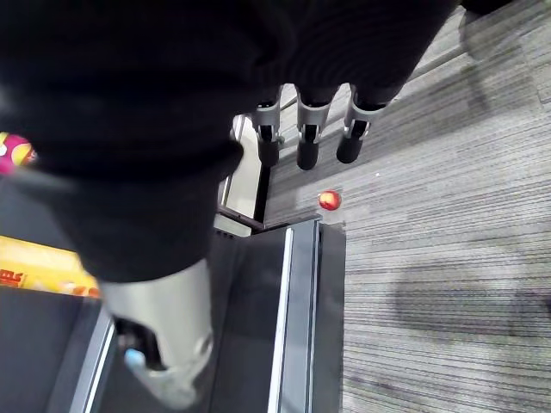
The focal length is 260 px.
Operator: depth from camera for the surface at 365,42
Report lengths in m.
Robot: Around 0.061 m.
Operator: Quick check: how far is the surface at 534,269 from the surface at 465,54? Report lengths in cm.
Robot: It's about 55.0 cm.
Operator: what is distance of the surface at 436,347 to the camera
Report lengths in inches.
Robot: 20.2 in or so.
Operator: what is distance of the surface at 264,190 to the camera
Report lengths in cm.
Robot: Maybe 111.6 cm.
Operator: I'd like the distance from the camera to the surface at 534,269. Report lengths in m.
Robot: The camera is 0.449 m from the surface at 534,269.
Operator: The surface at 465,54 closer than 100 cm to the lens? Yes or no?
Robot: Yes
